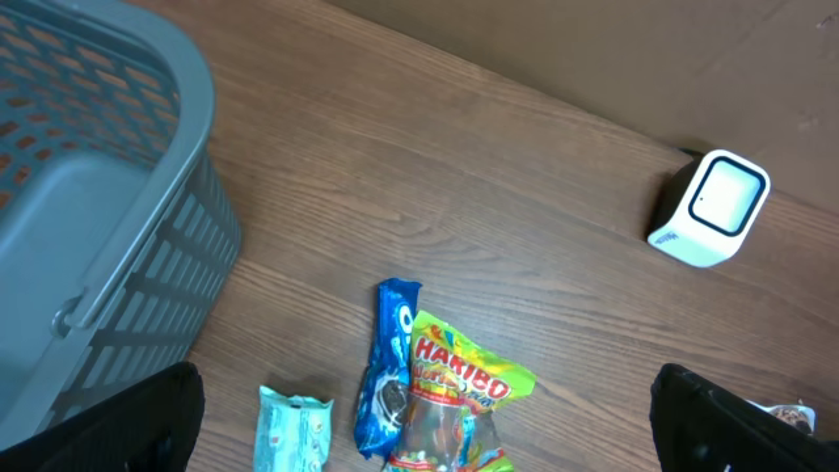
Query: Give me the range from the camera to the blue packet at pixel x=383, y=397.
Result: 17.4 inches
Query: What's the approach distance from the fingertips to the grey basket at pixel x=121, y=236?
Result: 5.0 inches
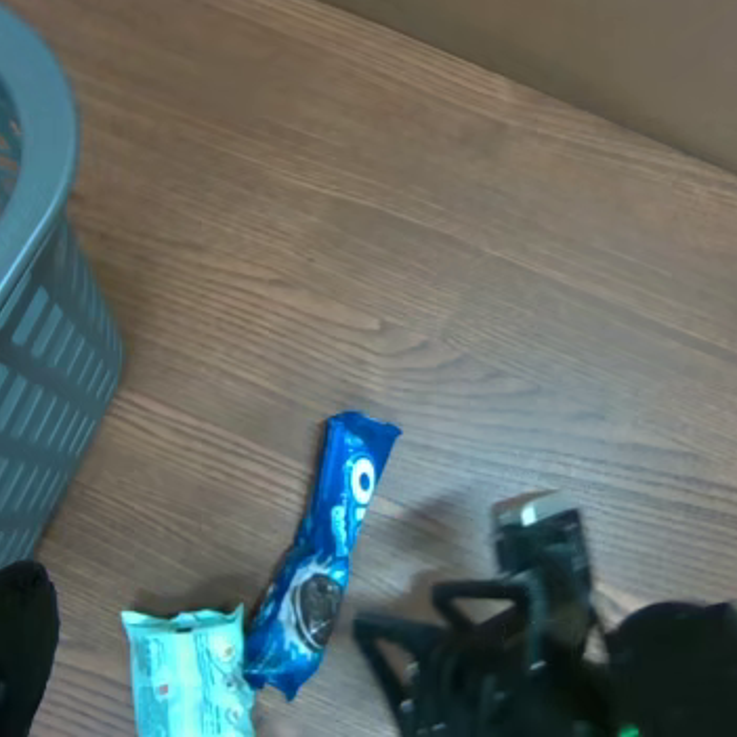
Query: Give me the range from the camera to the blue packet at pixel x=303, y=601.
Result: 17.0 inches
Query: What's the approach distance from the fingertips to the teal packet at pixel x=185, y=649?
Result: 8.7 inches
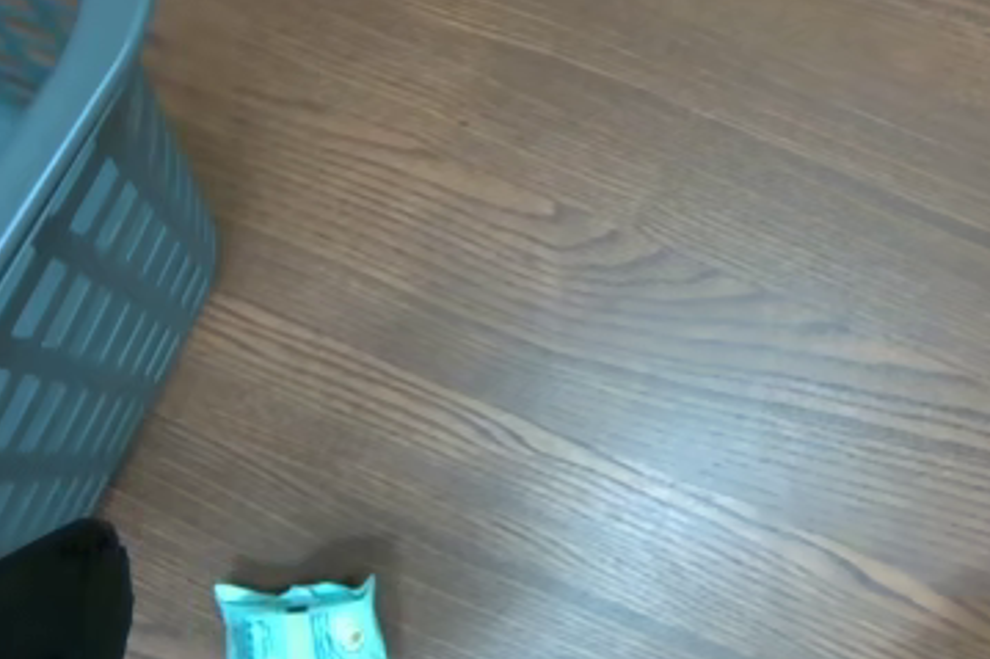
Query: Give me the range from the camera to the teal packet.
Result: 16.2 inches
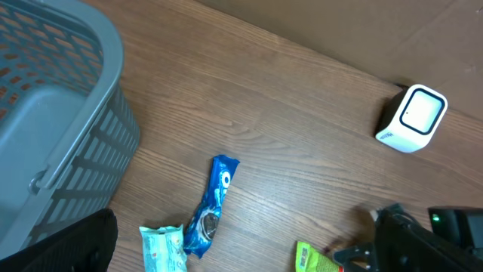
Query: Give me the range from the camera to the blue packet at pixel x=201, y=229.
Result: 17.1 inches
